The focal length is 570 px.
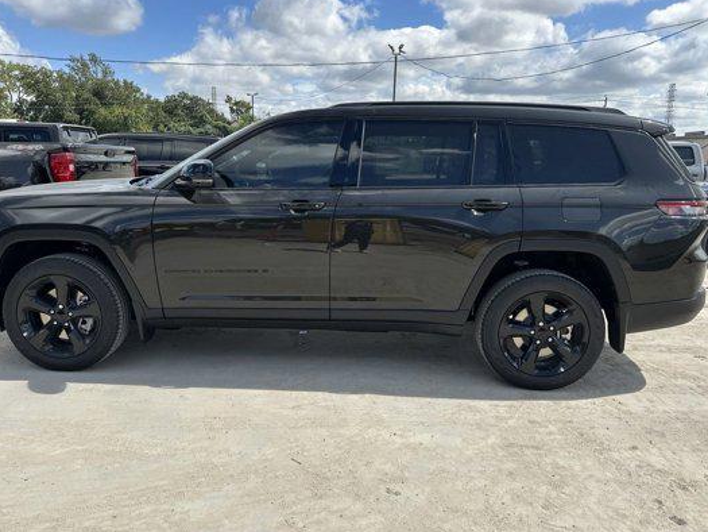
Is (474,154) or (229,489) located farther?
(474,154)

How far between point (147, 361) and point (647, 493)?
326 centimetres

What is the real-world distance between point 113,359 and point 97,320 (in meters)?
0.47

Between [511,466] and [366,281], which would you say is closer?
[511,466]

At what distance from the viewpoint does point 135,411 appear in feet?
10.9

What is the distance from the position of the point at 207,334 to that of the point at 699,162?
12.6 meters

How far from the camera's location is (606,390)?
3.76 meters

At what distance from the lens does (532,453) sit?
9.64ft

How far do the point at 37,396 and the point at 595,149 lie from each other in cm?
387

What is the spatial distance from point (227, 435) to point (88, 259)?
1.62 meters

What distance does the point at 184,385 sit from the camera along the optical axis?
145 inches

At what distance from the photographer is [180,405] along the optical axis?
134 inches

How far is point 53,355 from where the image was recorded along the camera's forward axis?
12.5ft

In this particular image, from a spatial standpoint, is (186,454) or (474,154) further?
(474,154)

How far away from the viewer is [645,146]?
3663 mm

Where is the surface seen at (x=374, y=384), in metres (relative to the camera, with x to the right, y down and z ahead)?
(0.13, 0.79, 3.77)

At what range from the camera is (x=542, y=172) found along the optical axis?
144 inches

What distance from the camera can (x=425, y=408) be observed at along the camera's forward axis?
135 inches

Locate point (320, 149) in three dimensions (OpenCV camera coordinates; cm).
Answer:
(-22, -76, 372)

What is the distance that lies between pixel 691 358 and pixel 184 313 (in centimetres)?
383

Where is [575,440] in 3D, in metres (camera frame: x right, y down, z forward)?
(1.20, 0.95, 3.08)
